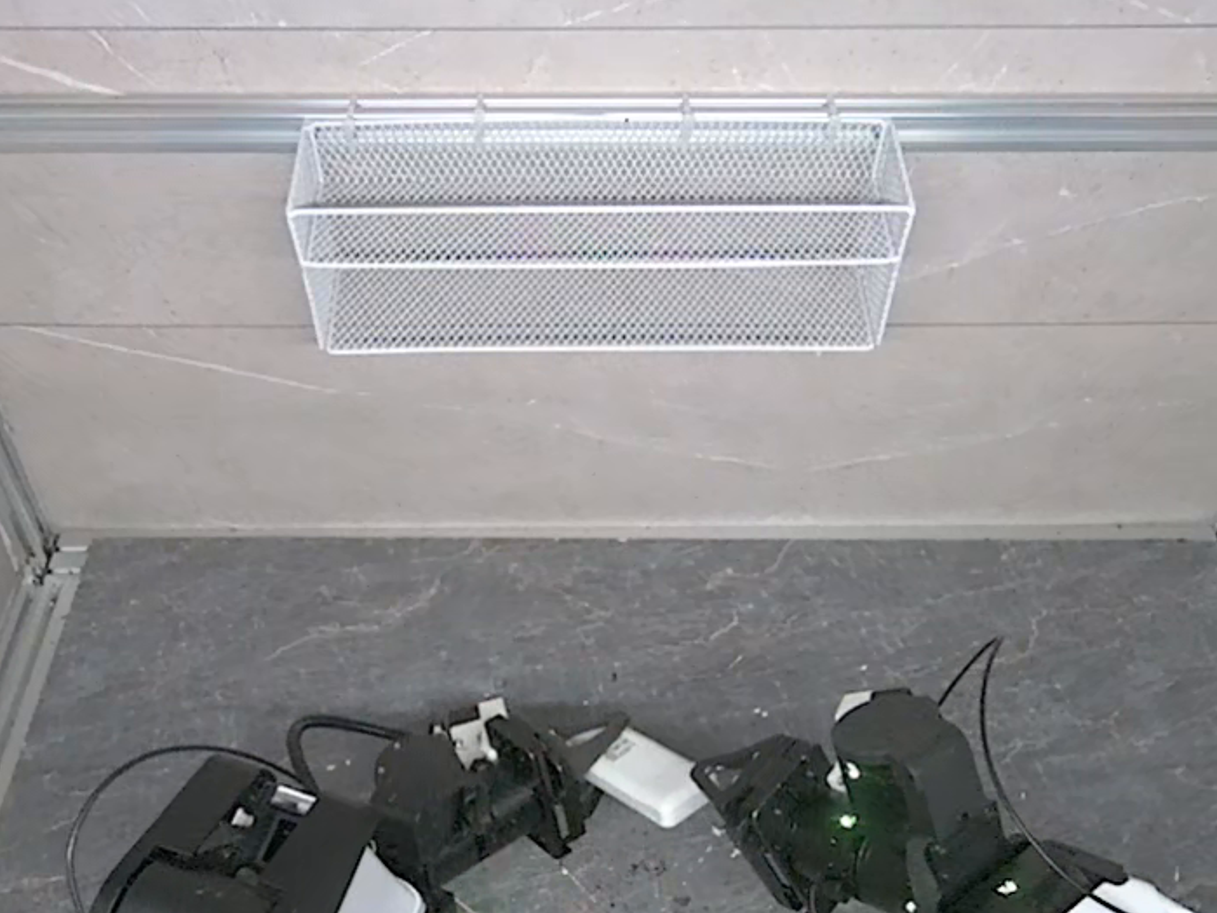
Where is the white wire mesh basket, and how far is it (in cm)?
(542, 255), 95.5 cm
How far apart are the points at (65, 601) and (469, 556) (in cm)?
38.3
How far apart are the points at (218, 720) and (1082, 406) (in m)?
0.819
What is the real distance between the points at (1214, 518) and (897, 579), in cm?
34.9
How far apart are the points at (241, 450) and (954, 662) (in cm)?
68.2
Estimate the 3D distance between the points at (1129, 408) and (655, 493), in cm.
43.8
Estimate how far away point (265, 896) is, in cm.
60.3
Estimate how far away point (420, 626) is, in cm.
116.6
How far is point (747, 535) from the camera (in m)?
1.232
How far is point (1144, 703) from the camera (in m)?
1.113
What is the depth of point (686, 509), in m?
1.246
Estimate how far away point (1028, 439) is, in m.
1.187
